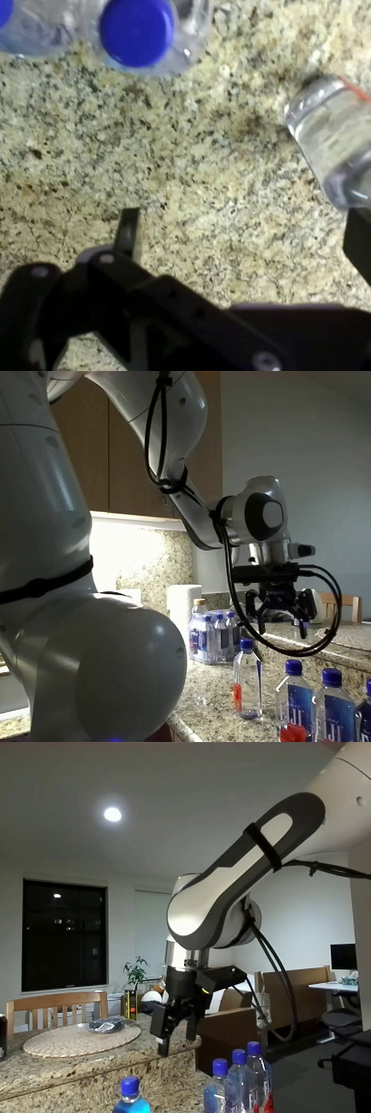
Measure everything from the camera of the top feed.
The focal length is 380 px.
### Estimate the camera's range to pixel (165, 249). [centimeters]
44.3cm

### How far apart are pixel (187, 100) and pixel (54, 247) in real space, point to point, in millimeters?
239mm

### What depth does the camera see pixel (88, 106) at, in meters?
0.350m

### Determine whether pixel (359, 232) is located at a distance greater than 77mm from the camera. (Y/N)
Y

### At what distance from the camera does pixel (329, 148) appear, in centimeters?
25.2cm

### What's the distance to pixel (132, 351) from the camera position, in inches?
3.9in

